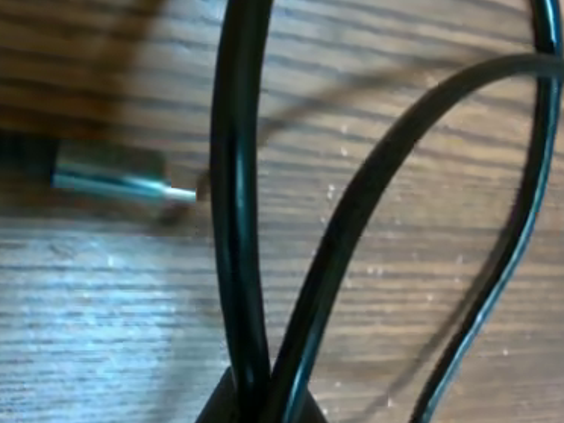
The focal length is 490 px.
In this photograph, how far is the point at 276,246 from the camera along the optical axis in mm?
121

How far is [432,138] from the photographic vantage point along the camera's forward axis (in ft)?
0.405

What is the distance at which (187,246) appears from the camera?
114 mm

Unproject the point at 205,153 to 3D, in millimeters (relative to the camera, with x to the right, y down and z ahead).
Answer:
(-17, -12, 107)

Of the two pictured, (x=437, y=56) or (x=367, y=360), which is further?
(x=367, y=360)

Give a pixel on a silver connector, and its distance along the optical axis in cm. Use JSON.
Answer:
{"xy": [109, 178], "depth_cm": 10.0}

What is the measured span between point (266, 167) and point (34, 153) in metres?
0.048

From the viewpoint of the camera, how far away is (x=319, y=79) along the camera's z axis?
10.9 centimetres

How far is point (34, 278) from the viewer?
10.6cm

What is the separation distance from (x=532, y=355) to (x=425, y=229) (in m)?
0.073

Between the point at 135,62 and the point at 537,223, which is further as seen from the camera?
the point at 537,223

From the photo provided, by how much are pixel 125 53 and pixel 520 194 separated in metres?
0.110

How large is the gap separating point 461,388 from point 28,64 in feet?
0.508

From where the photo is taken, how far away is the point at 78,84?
0.310ft

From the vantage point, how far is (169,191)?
108mm

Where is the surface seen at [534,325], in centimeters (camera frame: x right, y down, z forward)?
(8.3, 3.7, 16.2)

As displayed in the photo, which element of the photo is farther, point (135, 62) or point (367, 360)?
point (367, 360)

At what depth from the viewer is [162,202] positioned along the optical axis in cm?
10.8
